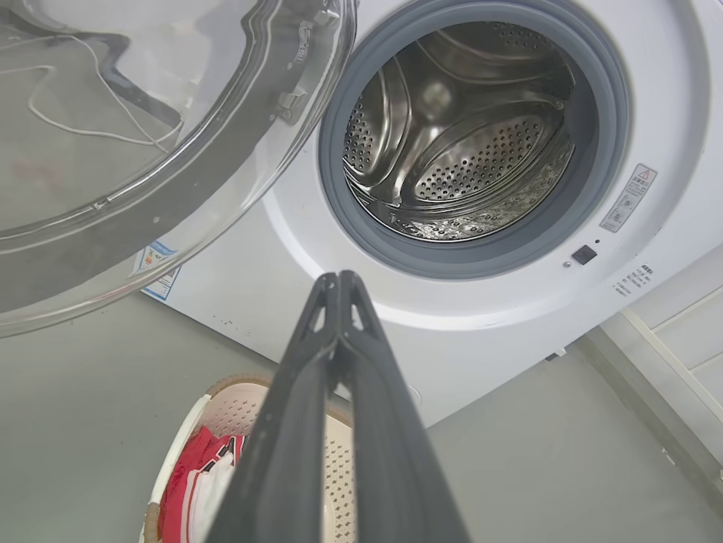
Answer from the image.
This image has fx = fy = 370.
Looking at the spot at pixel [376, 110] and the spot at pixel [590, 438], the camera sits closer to the spot at pixel [376, 110].
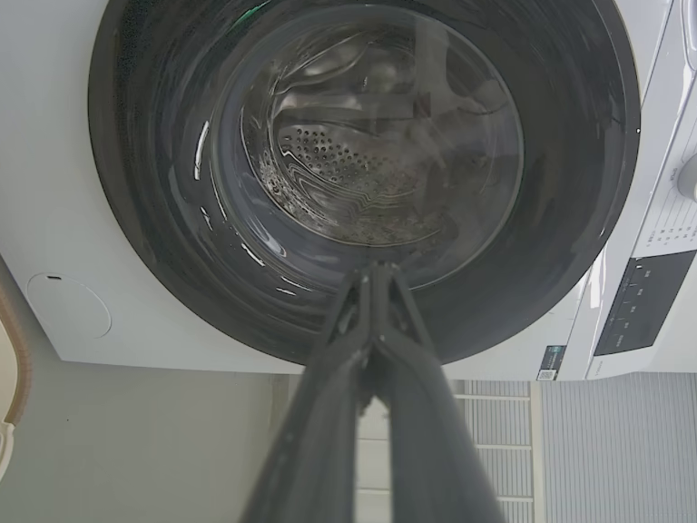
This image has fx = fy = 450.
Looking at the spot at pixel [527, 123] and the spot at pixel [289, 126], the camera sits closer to the spot at pixel [527, 123].
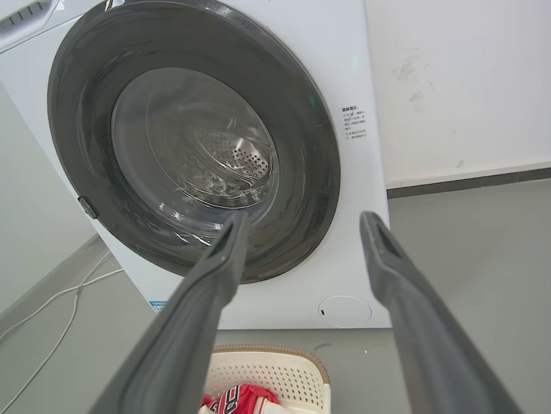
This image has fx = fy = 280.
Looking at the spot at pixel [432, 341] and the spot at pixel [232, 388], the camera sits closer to the spot at pixel [432, 341].
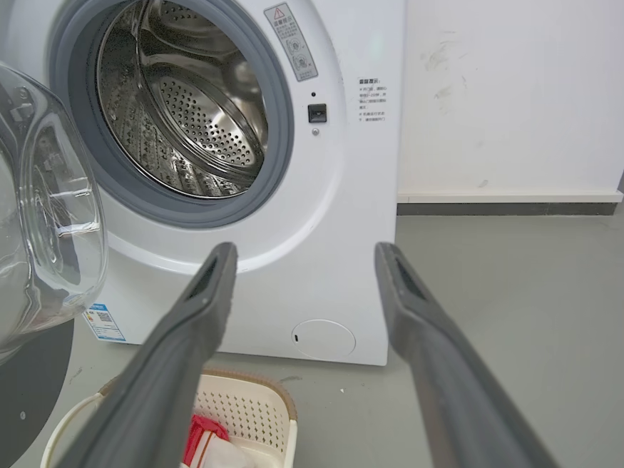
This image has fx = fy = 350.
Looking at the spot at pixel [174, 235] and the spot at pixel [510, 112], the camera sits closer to the spot at pixel [174, 235].
